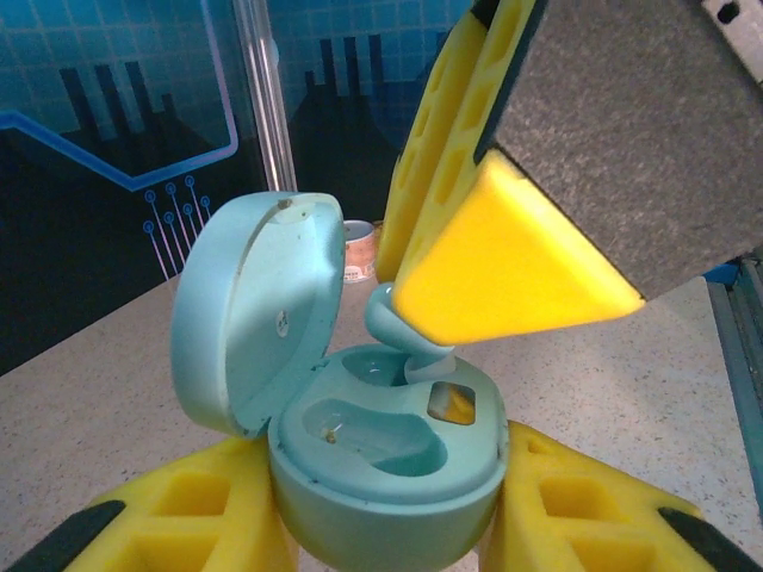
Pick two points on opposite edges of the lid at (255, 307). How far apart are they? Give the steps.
Actual size ≈ 3.7 cm
Opposite edges: (233, 434), (276, 194)
Size in pixels = √((276 - 233)² + (434 - 194)²) = 244 px
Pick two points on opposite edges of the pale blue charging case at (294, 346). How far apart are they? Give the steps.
Actual size ≈ 5.9 cm
Opposite edges: (199, 236), (469, 547)
Size in pixels = √((469 - 199)² + (547 - 236)²) = 412 px
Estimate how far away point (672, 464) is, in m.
0.342
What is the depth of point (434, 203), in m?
0.080
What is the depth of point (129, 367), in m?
0.508
